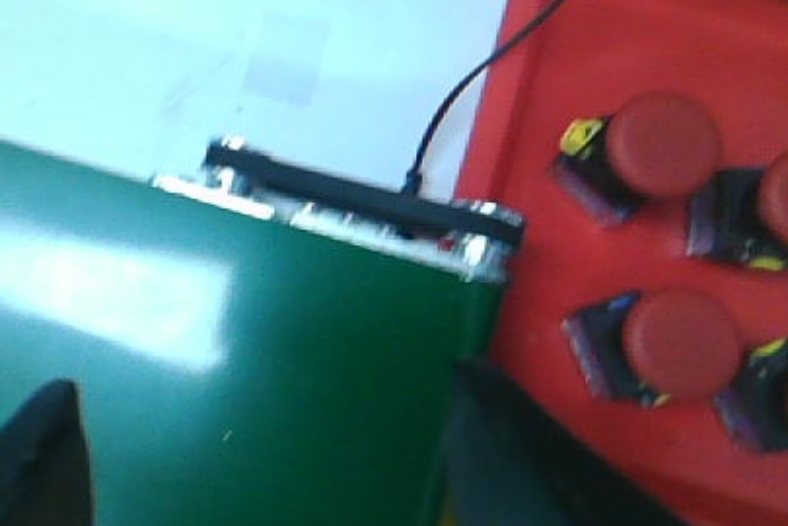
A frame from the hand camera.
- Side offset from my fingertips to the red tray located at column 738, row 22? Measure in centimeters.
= right: 19.9
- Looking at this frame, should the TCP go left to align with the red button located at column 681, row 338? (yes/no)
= No.
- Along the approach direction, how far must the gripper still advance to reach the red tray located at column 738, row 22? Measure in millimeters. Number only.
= 312
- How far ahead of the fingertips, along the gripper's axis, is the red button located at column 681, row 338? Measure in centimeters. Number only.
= 18.2
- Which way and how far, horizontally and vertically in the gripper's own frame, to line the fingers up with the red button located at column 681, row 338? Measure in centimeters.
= right: 13.5, down: 8.7
